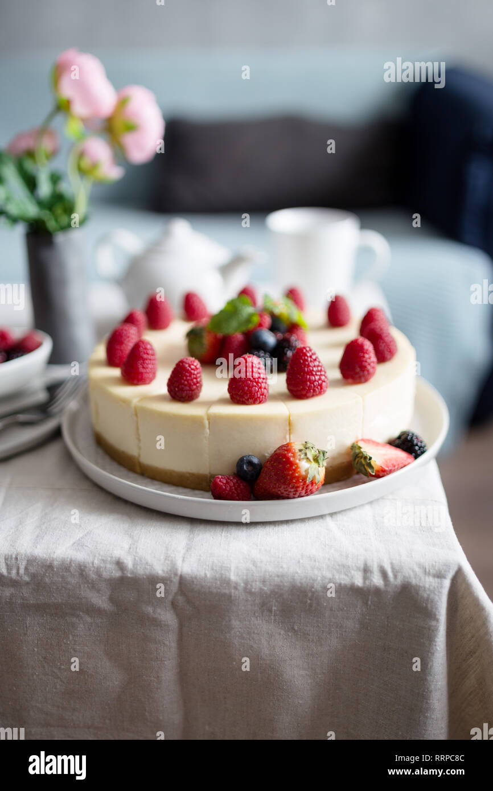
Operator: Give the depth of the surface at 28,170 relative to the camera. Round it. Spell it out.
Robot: Thirty-nine inches
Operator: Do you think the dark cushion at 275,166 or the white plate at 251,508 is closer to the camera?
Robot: The white plate
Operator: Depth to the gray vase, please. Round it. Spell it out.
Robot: Forty inches
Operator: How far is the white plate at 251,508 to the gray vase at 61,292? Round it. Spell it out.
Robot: Fourteen inches
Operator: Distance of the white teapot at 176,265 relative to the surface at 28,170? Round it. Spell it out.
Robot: Seven inches
